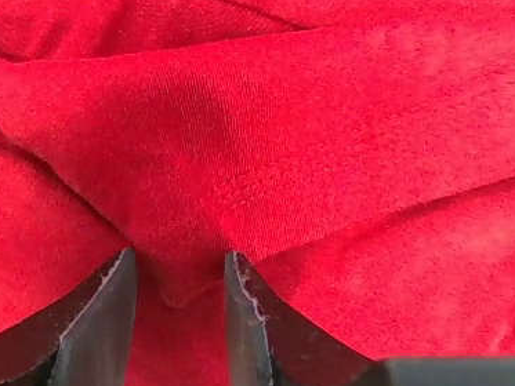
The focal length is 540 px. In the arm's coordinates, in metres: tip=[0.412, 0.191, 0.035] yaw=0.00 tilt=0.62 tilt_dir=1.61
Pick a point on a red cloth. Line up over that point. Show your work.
Red cloth: pixel (359, 77)
Going straight down, the gripper lands at: (179, 264)
Offset right in the image: about 0.045 m
Offset up in the image: about 0.051 m
Image right, in the arm's axes = (cos(yaw), sin(yaw)) = (cos(0.00), sin(0.00)) = (1.000, 0.000)
Image up, in the arm's axes = (-sin(yaw), cos(yaw)) = (0.000, 1.000)
Move = offset right * image right + offset up * image up = 0.045 * (1.000, 0.000) + 0.051 * (0.000, 1.000) = (0.045, 0.051) m
Goal = tip + move = (0.412, 0.191) + (0.045, 0.051) = (0.457, 0.242) m
Distance to move = sqrt(0.045^2 + 0.051^2) = 0.068 m
Already lined up (within 0.02 m)? 0.068 >= 0.02, so no
